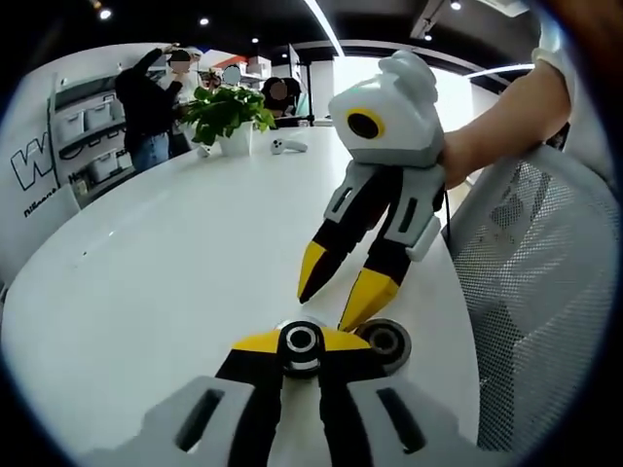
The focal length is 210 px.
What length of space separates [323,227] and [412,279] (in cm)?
10.3

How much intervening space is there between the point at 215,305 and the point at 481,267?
28.7 cm

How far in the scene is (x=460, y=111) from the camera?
349.3cm

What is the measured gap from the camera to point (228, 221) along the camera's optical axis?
28.5cm

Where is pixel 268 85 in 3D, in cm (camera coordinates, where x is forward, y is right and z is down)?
(153.8, -37.2, -145.4)

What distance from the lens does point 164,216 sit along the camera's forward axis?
0.316 metres

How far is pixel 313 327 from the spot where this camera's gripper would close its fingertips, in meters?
0.013

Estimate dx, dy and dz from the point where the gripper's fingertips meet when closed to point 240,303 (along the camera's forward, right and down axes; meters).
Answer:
(0.050, -0.061, -0.002)

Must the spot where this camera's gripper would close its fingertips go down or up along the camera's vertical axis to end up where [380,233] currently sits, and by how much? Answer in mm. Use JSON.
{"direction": "up", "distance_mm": 62}

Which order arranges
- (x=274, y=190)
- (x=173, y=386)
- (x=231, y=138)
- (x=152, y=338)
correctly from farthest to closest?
(x=231, y=138) > (x=274, y=190) > (x=152, y=338) > (x=173, y=386)

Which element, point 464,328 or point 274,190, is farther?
point 274,190

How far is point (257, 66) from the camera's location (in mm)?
2984

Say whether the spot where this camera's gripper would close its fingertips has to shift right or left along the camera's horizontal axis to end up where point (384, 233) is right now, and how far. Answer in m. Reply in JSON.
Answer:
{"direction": "right", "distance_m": 0.047}

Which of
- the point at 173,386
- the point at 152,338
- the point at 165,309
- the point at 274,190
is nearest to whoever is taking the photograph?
the point at 173,386

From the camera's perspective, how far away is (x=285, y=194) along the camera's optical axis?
1.176 ft

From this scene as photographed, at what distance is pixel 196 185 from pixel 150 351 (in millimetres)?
431

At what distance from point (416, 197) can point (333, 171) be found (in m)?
0.369

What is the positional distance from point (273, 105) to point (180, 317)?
6.655 feet

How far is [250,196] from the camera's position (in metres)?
0.360

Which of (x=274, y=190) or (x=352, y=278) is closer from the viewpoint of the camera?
(x=352, y=278)

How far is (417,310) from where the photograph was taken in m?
0.150

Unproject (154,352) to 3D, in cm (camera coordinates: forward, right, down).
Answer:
(11.4, -12.6, 9.5)

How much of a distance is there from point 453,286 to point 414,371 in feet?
0.340

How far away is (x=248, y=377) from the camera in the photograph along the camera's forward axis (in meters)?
0.060

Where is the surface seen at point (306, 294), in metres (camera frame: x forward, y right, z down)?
(0.159, -0.001, 0.045)

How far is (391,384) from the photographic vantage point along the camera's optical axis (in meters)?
0.052

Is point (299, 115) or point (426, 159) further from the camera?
point (299, 115)
